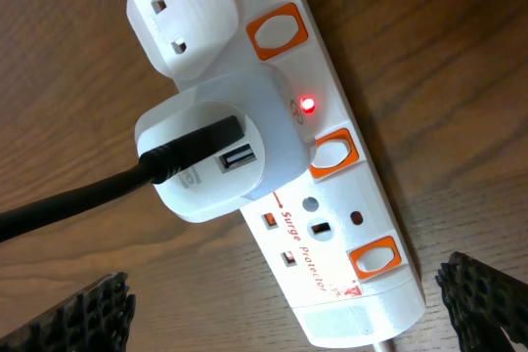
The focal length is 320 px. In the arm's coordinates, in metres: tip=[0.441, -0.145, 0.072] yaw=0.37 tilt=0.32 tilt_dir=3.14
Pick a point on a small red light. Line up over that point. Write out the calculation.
Small red light: pixel (307, 102)
Going straight down, the gripper lands at: (309, 213)
Error right in the picture ≈ -0.003 m
Error up in the picture ≈ 0.050 m
Picture right, in the arm's axes = (cos(yaw), sin(yaw)) = (cos(0.37), sin(0.37)) = (0.932, 0.362)
Picture up, in the arm's axes = (-sin(yaw), cos(yaw)) = (-0.362, 0.932)
Move = error right * picture right + error up * picture up = -0.003 * (0.932, 0.362) + 0.050 * (-0.362, 0.932) = (-0.021, 0.046) m
Goal = tip + move = (0.441, -0.145) + (-0.021, 0.046) = (0.420, -0.099) m
Length of the move = sqrt((-0.021)^2 + 0.046^2) = 0.051 m
Lined up already (within 0.02 m)? 0.051 >= 0.02, so no
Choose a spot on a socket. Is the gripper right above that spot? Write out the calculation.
Socket: pixel (334, 225)
Going straight down, the gripper lands at: (309, 213)
Error right in the picture ≈ 0.012 m
Error up in the picture ≈ -0.005 m
Picture right, in the arm's axes = (cos(yaw), sin(yaw)) = (cos(0.37), sin(0.37)) = (0.932, 0.362)
Picture up, in the arm's axes = (-sin(yaw), cos(yaw)) = (-0.362, 0.932)
Move = error right * picture right + error up * picture up = 0.012 * (0.932, 0.362) + (-0.005) * (-0.362, 0.932) = (0.013, 0.000) m
Goal = tip + move = (0.441, -0.145) + (0.013, 0.000) = (0.454, -0.145) m
Length of the move = sqrt(0.013^2 + 0.000^2) = 0.013 m
Lined up (within 0.02 m)? 0.013 < 0.02, so yes
